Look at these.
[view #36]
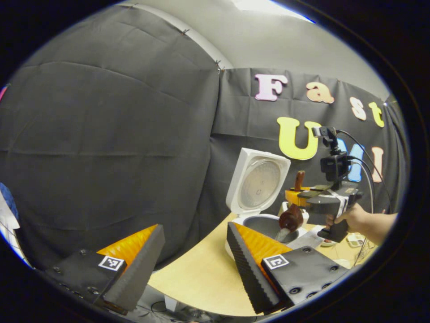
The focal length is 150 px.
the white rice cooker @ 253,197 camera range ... 53.2 centimeters.
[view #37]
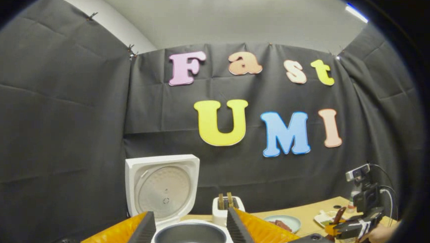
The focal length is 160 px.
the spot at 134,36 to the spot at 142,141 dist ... 237.5 centimeters.
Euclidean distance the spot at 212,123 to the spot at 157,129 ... 37.6 centimeters.
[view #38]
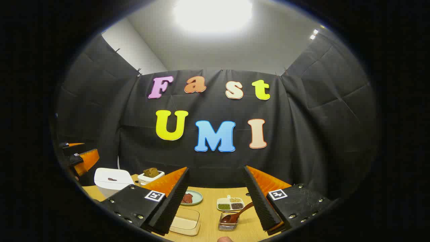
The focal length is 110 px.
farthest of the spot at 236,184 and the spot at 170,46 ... The spot at 170,46.
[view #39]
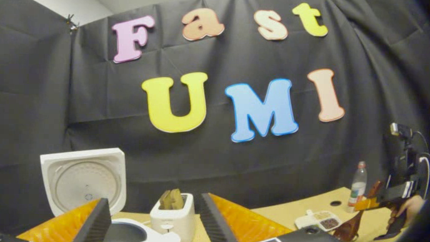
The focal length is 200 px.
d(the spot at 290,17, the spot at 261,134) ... 82.6 centimeters.
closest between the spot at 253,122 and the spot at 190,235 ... The spot at 190,235.
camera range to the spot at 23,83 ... 66.9 centimeters.
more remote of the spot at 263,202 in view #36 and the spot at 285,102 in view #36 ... The spot at 285,102 in view #36.
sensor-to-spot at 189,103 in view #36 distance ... 91.1 centimeters.
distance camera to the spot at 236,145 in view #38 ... 92.2 centimeters.
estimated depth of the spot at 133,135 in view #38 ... 87.0 centimeters.
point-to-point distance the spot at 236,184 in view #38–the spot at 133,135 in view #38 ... 113.9 centimeters.
